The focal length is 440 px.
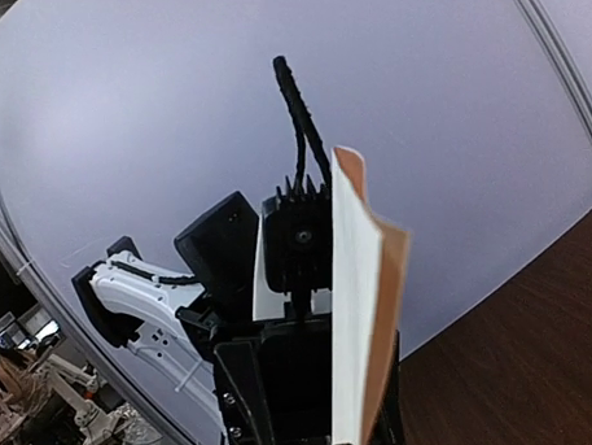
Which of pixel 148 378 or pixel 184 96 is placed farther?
pixel 148 378

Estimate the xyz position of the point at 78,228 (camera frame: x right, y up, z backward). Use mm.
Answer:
(-379, -10, -703)

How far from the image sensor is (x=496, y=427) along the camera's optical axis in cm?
45.3

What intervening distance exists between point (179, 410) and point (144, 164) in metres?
0.463

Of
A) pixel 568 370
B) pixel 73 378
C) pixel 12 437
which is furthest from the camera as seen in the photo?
pixel 12 437

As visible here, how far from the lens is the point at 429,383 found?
612 millimetres

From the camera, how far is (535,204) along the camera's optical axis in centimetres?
72.7

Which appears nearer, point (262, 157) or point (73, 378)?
point (262, 157)

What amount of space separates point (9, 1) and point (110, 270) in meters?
2.473

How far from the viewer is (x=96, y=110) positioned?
0.669 m

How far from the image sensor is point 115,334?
0.516 m

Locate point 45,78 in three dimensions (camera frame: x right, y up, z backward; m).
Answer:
(-0.438, 0.245, -0.654)

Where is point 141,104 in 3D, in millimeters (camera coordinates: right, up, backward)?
(-253, 190, -671)

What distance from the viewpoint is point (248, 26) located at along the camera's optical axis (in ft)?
2.153

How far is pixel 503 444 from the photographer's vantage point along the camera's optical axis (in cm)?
42.5

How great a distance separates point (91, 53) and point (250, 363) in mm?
654

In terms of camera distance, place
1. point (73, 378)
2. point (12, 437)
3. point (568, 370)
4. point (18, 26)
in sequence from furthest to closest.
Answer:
point (12, 437)
point (73, 378)
point (18, 26)
point (568, 370)

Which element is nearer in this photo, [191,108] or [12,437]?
[191,108]

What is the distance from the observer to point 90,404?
125.6 centimetres

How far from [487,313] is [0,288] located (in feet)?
3.051

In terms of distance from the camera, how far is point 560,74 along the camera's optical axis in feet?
2.236

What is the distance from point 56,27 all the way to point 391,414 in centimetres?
77.5

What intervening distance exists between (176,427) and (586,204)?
2.970 ft
